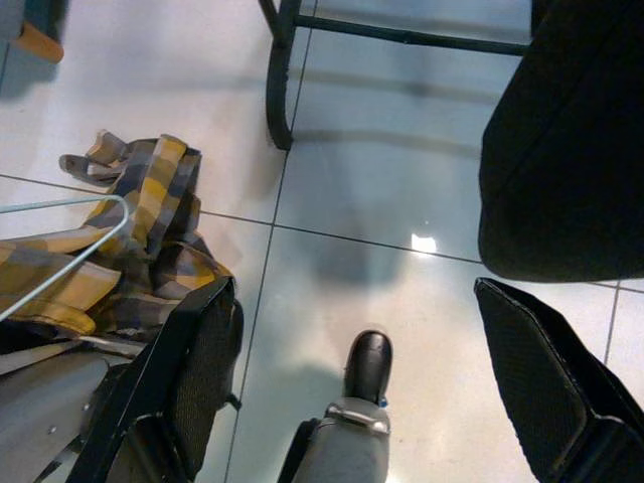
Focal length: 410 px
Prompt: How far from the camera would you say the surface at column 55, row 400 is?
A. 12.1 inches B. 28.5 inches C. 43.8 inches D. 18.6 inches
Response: A.

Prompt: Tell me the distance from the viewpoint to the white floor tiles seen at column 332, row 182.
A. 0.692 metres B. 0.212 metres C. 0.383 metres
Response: A.

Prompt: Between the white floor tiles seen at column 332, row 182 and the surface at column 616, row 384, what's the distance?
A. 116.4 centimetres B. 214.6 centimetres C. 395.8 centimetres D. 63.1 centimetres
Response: D.

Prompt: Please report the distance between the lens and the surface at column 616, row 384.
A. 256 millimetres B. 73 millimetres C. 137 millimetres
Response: B.

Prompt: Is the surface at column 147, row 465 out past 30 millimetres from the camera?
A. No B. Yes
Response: B.

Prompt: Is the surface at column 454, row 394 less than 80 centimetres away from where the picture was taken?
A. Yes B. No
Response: A.

